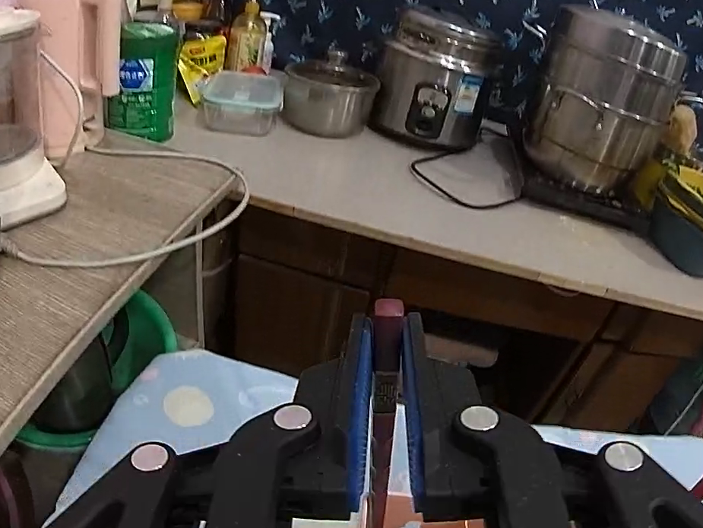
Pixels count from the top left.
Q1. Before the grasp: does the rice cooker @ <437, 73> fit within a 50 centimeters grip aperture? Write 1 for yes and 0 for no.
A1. 1

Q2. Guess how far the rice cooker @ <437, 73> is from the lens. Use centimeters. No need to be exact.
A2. 84

